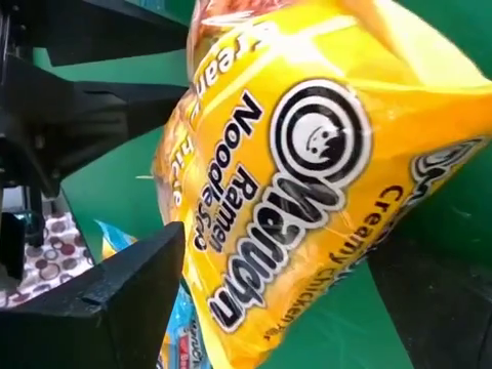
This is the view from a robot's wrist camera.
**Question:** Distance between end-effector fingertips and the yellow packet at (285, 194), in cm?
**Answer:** 3.3 cm

